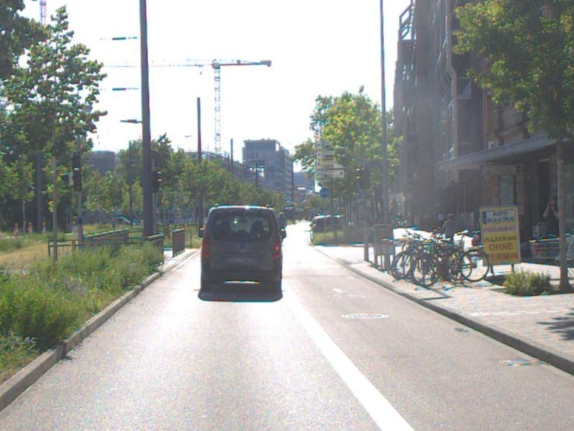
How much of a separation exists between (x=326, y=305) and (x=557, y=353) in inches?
306

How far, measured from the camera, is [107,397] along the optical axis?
31.8ft

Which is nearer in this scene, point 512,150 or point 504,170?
point 512,150

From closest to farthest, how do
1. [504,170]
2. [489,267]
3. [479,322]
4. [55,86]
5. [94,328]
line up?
1. [94,328]
2. [479,322]
3. [55,86]
4. [489,267]
5. [504,170]

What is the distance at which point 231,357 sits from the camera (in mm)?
12687

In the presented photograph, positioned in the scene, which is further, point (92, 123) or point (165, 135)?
point (165, 135)

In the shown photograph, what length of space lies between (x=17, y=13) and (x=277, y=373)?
5179 mm

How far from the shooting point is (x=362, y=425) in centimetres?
872

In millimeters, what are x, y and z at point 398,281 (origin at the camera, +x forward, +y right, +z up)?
(26394, 2586, -1472)

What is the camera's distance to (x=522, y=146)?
34.5m

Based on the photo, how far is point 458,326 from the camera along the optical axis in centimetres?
1664

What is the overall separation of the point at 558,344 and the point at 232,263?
1134 cm

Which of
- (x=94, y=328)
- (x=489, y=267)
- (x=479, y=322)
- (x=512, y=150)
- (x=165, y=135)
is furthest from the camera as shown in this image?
(x=165, y=135)

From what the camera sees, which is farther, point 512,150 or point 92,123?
point 512,150

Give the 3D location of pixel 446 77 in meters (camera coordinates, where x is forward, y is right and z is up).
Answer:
(78.15, 10.98, 9.06)

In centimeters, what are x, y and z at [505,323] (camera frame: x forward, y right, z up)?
(1603, 308, -144)

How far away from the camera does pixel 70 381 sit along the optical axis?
10.7 m

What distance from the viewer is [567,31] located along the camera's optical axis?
2139 centimetres

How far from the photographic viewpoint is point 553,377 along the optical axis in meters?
11.6

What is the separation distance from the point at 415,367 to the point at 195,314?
6.88 metres

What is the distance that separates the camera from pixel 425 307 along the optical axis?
20.1 m

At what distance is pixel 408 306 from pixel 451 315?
5.39 feet

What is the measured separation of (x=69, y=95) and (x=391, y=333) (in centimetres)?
1073
